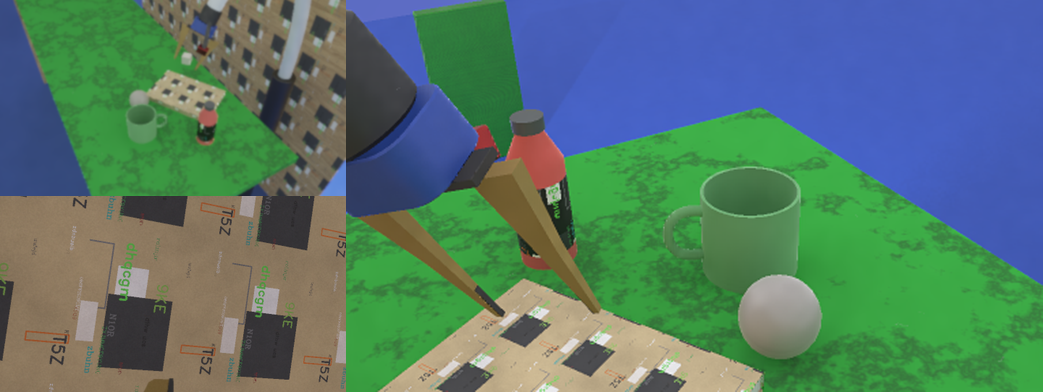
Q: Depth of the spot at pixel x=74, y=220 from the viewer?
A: 172 millimeters
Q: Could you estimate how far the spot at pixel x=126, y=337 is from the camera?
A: 181 millimeters
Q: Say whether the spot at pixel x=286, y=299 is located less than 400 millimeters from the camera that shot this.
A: yes
